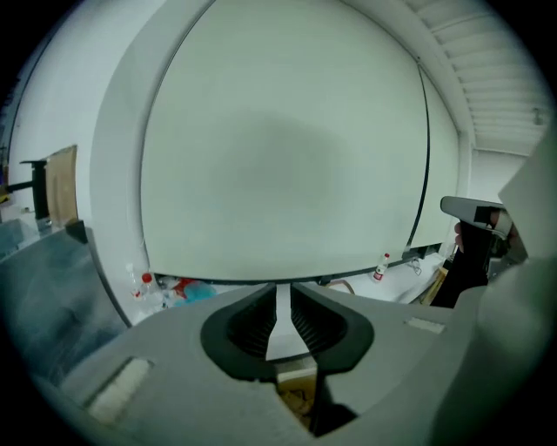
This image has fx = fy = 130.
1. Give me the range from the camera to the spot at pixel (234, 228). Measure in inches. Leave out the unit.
18.5
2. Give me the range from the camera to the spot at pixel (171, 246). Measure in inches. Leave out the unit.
16.8
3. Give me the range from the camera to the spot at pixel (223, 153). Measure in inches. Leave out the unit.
15.5
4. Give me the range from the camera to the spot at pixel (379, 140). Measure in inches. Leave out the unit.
19.9
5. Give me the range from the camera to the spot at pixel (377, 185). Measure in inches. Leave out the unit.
22.5
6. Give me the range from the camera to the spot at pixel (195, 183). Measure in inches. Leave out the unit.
15.6
